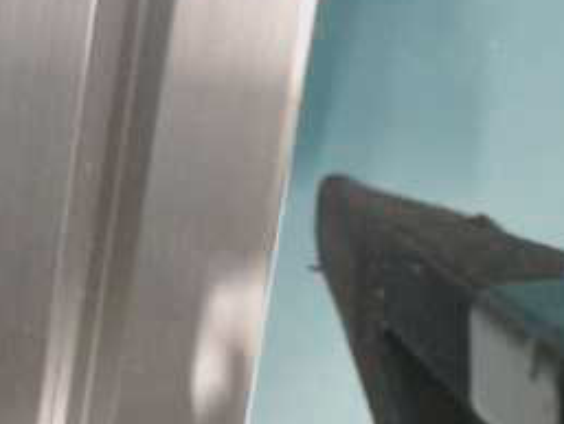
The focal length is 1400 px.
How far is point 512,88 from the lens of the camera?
0.539 feet

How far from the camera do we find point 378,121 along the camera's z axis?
0.534 feet

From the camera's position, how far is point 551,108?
16.6 cm

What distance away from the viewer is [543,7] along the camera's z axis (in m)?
0.162

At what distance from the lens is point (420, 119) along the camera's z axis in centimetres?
16.3

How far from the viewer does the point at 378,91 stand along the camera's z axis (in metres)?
0.162

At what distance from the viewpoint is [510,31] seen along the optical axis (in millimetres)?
162

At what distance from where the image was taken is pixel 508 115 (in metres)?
0.165
